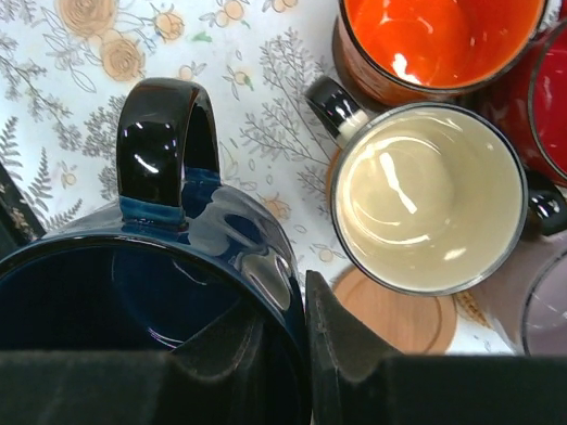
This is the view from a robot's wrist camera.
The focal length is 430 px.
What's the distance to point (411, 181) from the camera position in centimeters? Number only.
27.1
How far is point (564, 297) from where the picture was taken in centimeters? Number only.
27.4
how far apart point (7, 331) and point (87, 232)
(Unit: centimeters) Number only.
4.8
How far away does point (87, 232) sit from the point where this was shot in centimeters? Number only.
9.2
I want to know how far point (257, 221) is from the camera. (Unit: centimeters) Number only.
13.7
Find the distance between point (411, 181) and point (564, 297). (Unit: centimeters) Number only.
12.9
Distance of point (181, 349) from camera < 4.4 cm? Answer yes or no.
No
